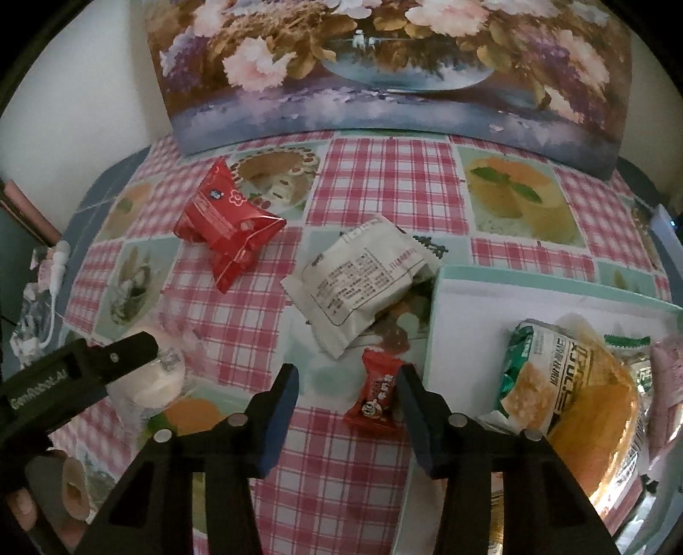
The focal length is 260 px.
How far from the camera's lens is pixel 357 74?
18.8 centimetres

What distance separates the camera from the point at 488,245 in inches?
6.58

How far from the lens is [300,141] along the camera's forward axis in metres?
0.24

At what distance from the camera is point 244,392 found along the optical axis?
15.0 cm

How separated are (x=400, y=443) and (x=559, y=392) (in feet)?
0.30

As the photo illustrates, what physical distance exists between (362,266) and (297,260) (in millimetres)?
54

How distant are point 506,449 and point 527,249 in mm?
157

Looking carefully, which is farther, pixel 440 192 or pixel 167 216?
pixel 167 216

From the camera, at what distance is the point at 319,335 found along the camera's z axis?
157mm

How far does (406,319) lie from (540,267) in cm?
11.4

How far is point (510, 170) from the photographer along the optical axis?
0.20 metres

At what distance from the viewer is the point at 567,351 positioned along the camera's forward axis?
0.10m

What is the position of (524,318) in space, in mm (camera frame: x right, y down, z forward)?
(114, 11, 139)

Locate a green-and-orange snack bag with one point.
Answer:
(567,384)

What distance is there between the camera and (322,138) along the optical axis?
0.24 m

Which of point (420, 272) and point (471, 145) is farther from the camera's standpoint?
point (471, 145)

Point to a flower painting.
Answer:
(384,73)

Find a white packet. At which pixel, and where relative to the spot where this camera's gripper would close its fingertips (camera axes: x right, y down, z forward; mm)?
(363, 286), offset (9, -44, 19)

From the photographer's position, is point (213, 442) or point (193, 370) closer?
point (213, 442)

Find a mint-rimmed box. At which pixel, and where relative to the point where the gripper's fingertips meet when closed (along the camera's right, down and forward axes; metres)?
[555,290], offset (0.133, -0.043, -0.001)

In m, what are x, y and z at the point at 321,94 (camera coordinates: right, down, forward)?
(-0.025, -0.216, 0.211)

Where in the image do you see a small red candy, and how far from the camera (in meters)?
(375, 393), 0.127 meters
